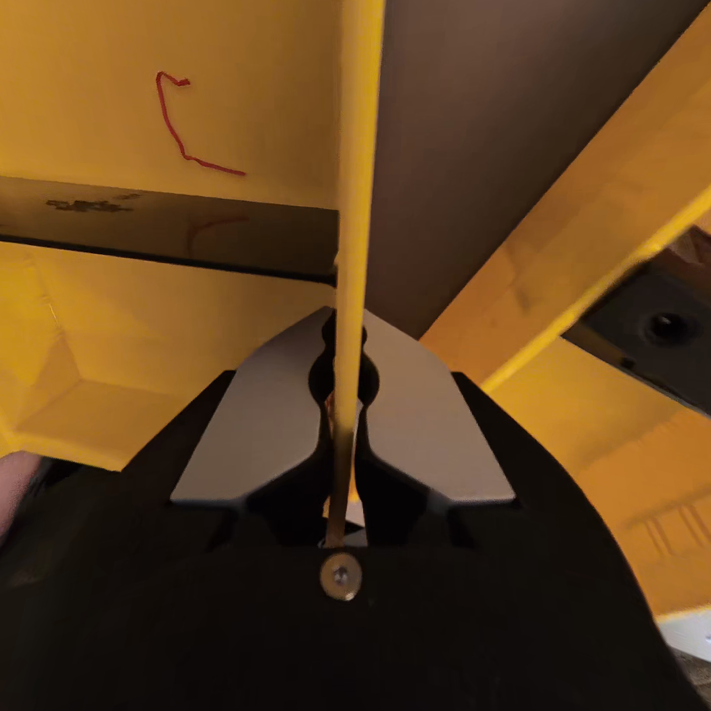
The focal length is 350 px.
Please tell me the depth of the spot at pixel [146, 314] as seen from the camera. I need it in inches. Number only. 7.8
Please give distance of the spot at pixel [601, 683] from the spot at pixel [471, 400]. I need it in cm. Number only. 5.1
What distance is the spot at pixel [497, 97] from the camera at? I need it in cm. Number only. 15.3
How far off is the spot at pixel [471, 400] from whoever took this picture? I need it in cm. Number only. 8.8
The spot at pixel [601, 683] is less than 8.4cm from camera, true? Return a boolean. True
